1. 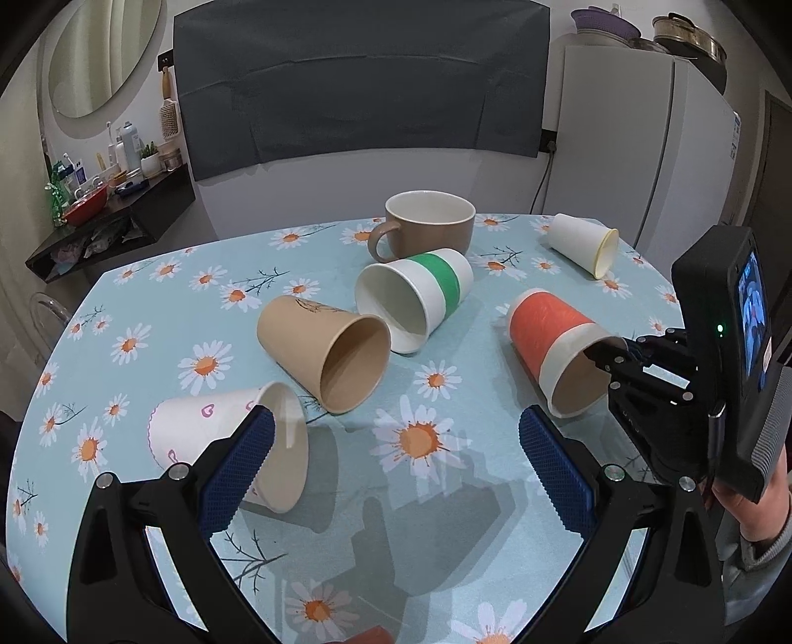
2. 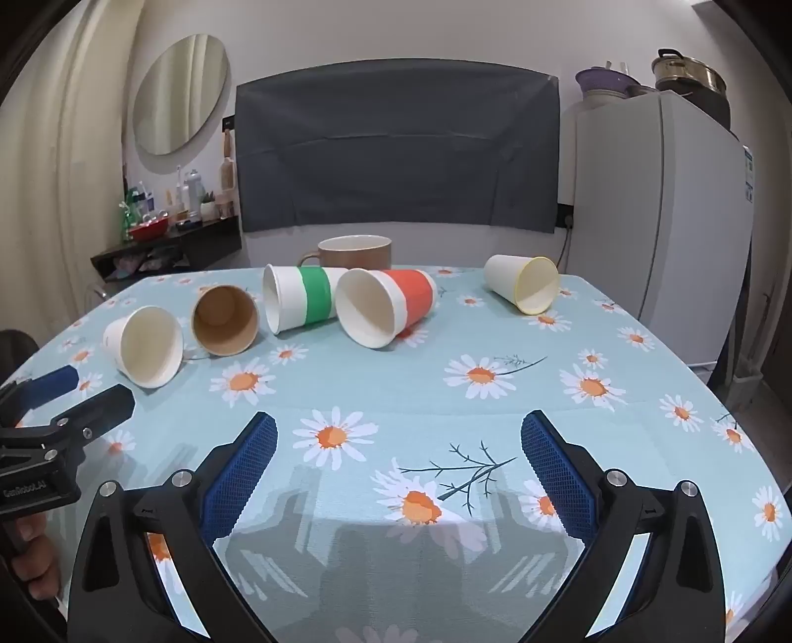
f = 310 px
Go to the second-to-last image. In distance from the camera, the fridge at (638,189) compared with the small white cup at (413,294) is farther.
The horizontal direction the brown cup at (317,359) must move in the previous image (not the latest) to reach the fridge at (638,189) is right.
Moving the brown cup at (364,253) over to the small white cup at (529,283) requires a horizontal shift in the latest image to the right.
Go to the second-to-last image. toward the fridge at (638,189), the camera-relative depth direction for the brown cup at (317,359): farther
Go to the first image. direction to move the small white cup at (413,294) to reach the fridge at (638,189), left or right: right
